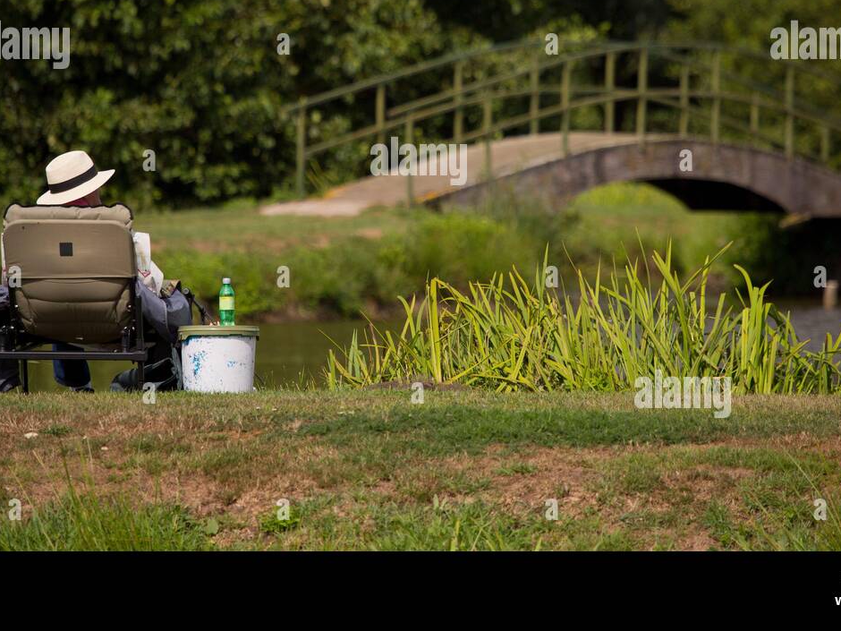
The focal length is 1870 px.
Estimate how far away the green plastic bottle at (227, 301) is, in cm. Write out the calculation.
Endpoints: (226, 277), (226, 326)
Physical span ≈ 25.9 cm
Apparent span = 326 − 277 = 49 px
Depth = focal length × physical span ÷ apparent span = 1870 × 25.9 ÷ 49 = 988.4 cm
